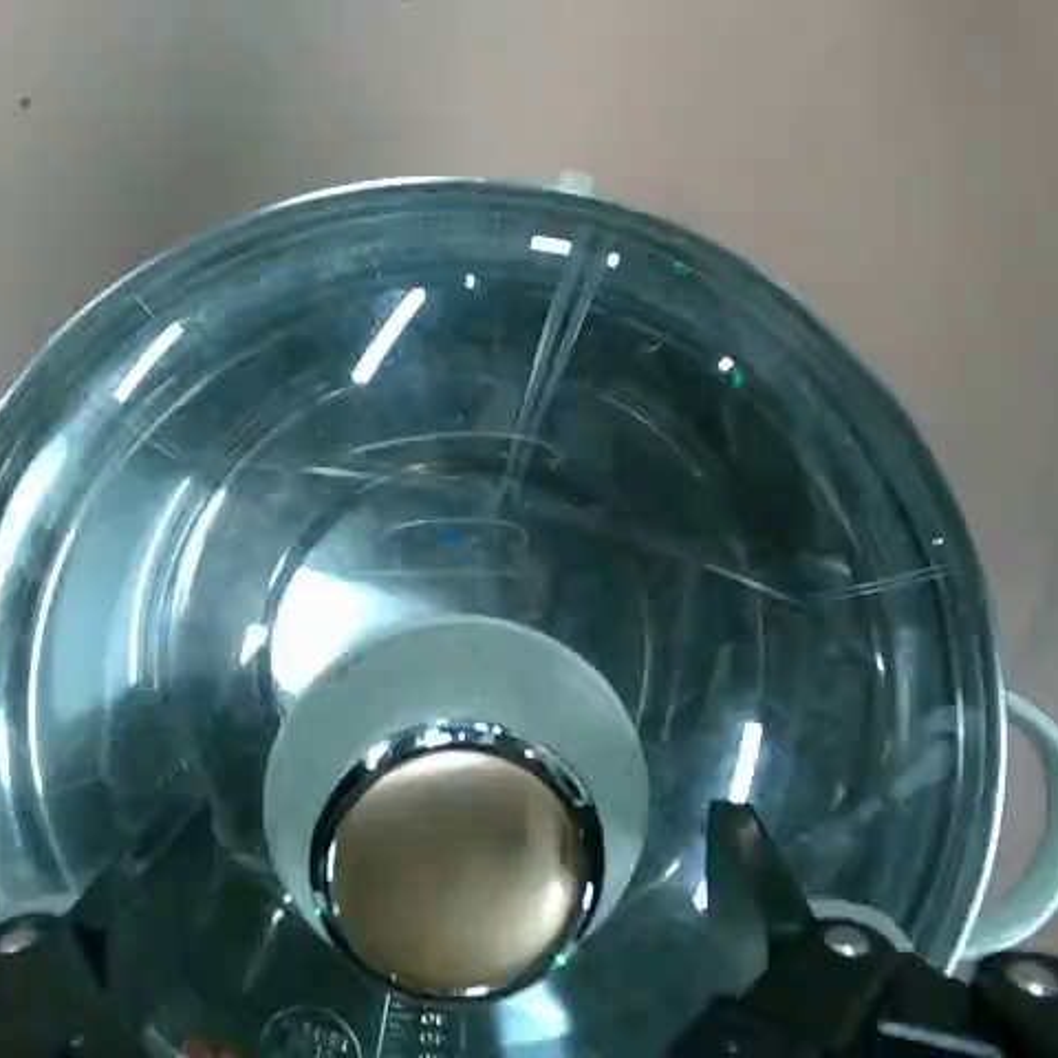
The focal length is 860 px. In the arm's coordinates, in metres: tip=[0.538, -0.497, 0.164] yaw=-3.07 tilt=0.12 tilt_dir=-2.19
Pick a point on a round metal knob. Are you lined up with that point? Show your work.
Round metal knob: at (457, 860)
Going straight down, the gripper lands at: (465, 818)
Error right in the picture ≈ -0.002 m
Error up in the picture ≈ 0.005 m, after correcting for the viewing angle (in raw pixels, the point is below the landing spot)
Picture right, in the arm's axes = (cos(yaw), sin(yaw)) = (cos(-3.07), sin(-3.07)) = (-0.997, -0.072)
Picture up, in the arm's axes = (-sin(yaw), cos(yaw)) = (0.072, -0.997)
Move = error right · picture right + error up · picture up = -0.002 · (-0.997, -0.072) + 0.005 · (0.072, -0.997) = (0.002, -0.005) m
Target = tip + move = (0.538, -0.497) + (0.002, -0.005) = (0.540, -0.502) m
Distance to move = √(0.002² + (-0.005)²) = 0.005 m
Lined up (within 0.02 m)? 0.005 < 0.02, so yes
